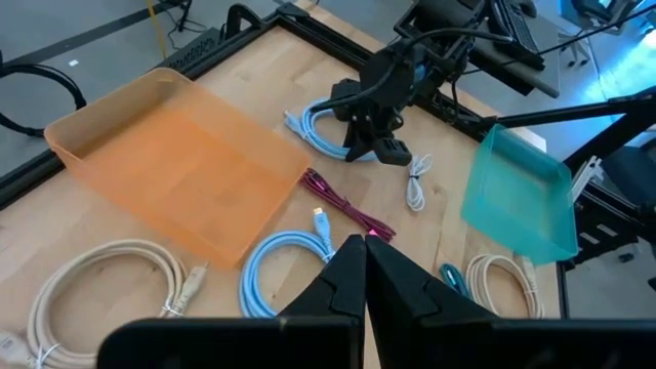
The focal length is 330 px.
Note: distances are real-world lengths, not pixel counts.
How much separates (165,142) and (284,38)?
15.87 inches

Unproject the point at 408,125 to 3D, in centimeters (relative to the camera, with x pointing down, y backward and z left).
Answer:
(-13.2, -70.6, -16.6)

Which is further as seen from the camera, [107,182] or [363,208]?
[363,208]

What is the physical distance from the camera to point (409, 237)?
526mm

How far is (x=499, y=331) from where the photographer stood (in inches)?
1.38

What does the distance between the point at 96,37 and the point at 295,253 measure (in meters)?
1.96

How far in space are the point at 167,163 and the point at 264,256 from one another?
18.9 centimetres

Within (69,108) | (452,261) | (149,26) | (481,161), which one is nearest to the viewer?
(452,261)

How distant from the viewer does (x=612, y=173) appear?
6.468ft

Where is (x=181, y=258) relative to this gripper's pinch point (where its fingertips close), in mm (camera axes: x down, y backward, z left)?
(65, -280, 185)

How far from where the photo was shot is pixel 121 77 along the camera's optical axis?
1.63 metres

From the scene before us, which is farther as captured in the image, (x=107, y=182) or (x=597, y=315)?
(x=597, y=315)

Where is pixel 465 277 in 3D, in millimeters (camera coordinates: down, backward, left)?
(139, -511, -209)

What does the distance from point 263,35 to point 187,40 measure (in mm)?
1534

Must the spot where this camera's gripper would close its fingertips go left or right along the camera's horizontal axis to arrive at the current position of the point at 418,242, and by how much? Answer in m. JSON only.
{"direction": "right", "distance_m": 0.129}

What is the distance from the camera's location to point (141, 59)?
5.731 ft

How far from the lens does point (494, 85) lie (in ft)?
3.35

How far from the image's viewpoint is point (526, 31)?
3.490 ft

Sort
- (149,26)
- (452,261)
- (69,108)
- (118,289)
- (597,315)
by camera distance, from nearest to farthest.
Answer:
(118,289) → (452,261) → (69,108) → (597,315) → (149,26)

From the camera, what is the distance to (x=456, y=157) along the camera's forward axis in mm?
697

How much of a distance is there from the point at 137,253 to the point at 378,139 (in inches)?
13.21

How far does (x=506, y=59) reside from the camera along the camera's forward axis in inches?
38.23

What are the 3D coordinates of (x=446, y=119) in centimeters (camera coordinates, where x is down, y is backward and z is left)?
(-15.6, -75.7, -26.5)

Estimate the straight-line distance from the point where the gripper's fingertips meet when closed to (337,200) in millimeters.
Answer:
398

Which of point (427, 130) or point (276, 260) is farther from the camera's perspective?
point (427, 130)

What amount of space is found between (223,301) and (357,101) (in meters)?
0.30

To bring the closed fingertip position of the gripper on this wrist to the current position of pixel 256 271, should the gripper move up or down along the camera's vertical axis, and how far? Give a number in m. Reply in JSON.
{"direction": "down", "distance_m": 0.081}
